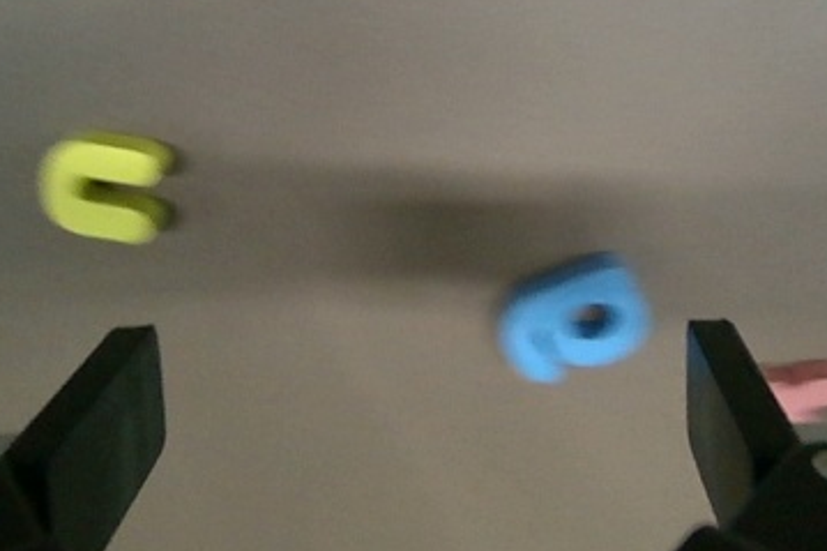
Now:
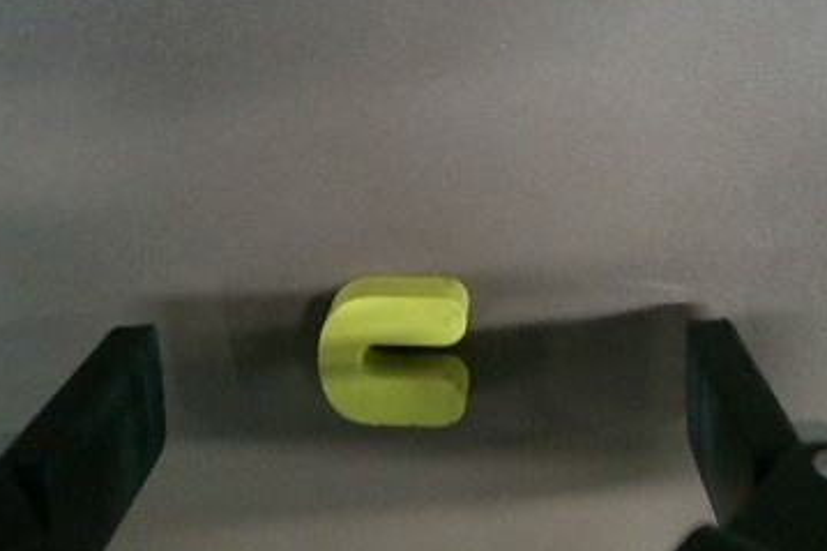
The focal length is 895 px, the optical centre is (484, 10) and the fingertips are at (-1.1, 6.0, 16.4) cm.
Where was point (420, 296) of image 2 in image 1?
[126, 149]
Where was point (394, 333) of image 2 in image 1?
[101, 172]
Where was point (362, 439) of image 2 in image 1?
[78, 244]
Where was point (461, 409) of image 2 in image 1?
[153, 232]
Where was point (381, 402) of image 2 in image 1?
[89, 219]
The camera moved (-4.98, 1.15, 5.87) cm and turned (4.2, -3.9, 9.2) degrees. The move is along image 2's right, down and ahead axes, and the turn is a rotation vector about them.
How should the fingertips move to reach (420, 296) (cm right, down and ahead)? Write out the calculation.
Match in image 1: (126, 149)
Lens distortion: small
Corrected for the turn = (126, 149) rotated by (-4.2, 3.9, -9.2) degrees = (221, 263)
Parallax in x = 221 − 420 = -199 px
Pixels from centre = 221 − 484 = -263 px
Depth = (focal length × move right − pixels from centre × move ahead) ÷ parallax = (895 × (-4.98) − (-263) × 5.87) ÷ (-199) = (-4457.1 − (-1543.81)) ÷ (-199) = -2913.29 ÷ (-199) = 14.6 cm
Right of the camera = (x − centre x) × depth ÷ focal length = (420 − 484) × 14.6 ÷ 895 = -1.0 cm
Down from the camera = (y − centre y) × depth ÷ focal length = (296 − 10) × 14.6 ÷ 895 = 4.7 cm
Offset = (right, down, depth) − fingertips = (-1.0, 4.7, 14.6) − (-1.1, 6.0, 16.4) = (0.1, -1.3, -1.8) cm
Between the fingers? maybe
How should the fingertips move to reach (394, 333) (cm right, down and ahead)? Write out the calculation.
Match in image 1: (101, 172)
Lens distortion: small
Corrected for the turn = (101, 172) rotated by (-4.2, 3.9, -9.2) degrees = (200, 290)
Parallax in x = 200 − 394 = -194 px
Pixels from centre = 200 − 484 = -284 px
Depth = (focal length × move right − pixels from centre × move ahead) ÷ parallax = (895 × (-4.98) − (-284) × 5.87) ÷ (-194) = (-4457.1 − (-1667.08)) ÷ (-194) = -2790.02 ÷ (-194) = 14.4 cm
Right of the camera = (x − centre x) × depth ÷ focal length = (394 − 484) × 14.4 ÷ 895 = -1.4 cm
Down from the camera = (y − centre y) × depth ÷ focal length = (333 − 10) × 14.4 ÷ 895 = 5.2 cm
Offset = (right, down, depth) − fingertips = (-1.4, 5.2, 14.4) − (-1.1, 6.0, 16.4) = (-0.3, -0.8, -2.0) cm
Between the fingers? yes
